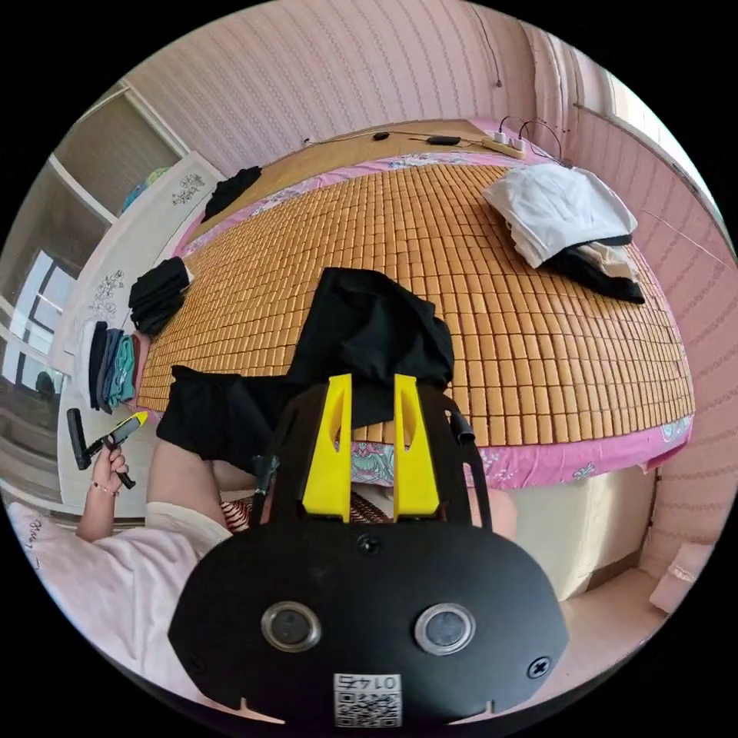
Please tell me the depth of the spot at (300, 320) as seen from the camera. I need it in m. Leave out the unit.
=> 0.434
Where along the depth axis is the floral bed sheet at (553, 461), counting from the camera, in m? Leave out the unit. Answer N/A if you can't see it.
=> 0.240
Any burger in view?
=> No
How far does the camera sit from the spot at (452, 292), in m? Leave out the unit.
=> 0.357
